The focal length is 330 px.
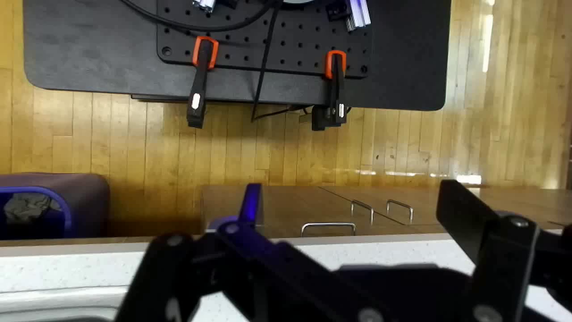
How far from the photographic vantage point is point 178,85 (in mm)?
428

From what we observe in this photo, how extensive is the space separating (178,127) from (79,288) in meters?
0.902

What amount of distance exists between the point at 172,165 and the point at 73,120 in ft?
1.191

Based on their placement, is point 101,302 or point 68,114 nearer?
point 101,302

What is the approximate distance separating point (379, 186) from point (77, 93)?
4.078ft

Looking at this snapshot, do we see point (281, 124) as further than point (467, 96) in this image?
No

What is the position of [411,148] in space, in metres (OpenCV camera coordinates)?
(0.568, -0.040, 1.510)

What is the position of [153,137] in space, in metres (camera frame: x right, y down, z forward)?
(-0.504, -0.073, 1.210)

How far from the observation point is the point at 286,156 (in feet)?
4.421

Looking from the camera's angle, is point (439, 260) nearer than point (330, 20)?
No

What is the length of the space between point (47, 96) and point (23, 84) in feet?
0.254

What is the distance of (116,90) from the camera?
0.412 m

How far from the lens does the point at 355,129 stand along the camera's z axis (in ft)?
4.677

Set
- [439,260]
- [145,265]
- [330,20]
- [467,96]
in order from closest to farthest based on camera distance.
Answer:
1. [145,265]
2. [330,20]
3. [439,260]
4. [467,96]

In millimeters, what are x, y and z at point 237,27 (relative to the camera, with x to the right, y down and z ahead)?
(-68, -171, 428)

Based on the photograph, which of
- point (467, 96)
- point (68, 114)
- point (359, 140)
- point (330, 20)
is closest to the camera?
point (330, 20)

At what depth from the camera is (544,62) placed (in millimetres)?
1691

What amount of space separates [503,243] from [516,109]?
1.934 m

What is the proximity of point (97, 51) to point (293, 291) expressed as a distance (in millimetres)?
433

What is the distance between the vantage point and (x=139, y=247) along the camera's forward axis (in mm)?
414

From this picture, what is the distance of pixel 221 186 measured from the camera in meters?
1.184

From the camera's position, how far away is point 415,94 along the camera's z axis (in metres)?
0.523

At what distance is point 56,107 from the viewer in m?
1.124
